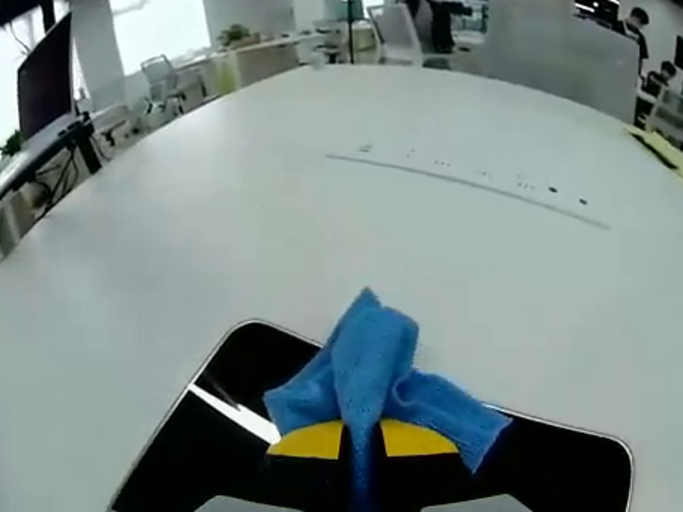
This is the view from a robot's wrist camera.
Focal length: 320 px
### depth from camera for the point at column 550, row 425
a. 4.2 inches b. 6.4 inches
a. 4.2 inches

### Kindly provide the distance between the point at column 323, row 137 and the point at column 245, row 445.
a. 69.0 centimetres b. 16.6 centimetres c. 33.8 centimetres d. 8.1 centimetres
c. 33.8 centimetres

